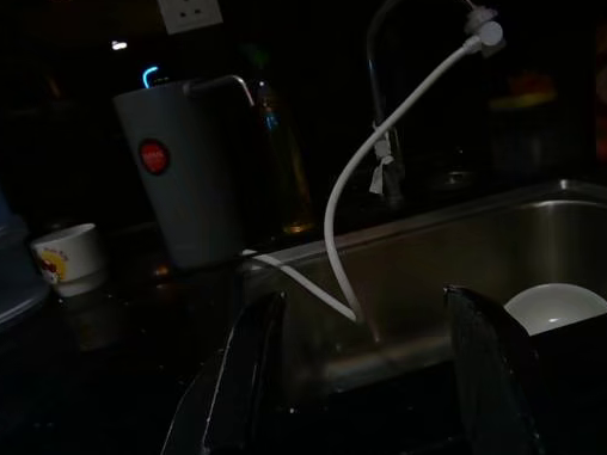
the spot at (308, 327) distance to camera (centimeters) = 68
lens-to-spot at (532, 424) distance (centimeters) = 6
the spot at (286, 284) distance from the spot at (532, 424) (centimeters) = 61
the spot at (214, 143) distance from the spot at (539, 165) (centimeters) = 50
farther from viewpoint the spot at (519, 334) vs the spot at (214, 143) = spot at (214, 143)
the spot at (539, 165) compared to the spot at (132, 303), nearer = spot at (132, 303)
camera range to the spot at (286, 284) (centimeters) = 67
